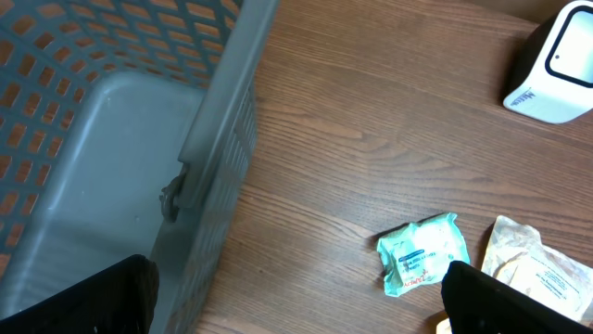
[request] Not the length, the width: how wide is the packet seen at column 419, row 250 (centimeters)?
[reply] 10.3 centimeters.
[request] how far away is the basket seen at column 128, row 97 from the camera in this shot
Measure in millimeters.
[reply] 402 millimeters.
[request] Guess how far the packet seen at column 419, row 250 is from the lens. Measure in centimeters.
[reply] 36.6 centimeters.
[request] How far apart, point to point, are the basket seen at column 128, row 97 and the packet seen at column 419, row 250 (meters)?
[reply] 0.424 meters.
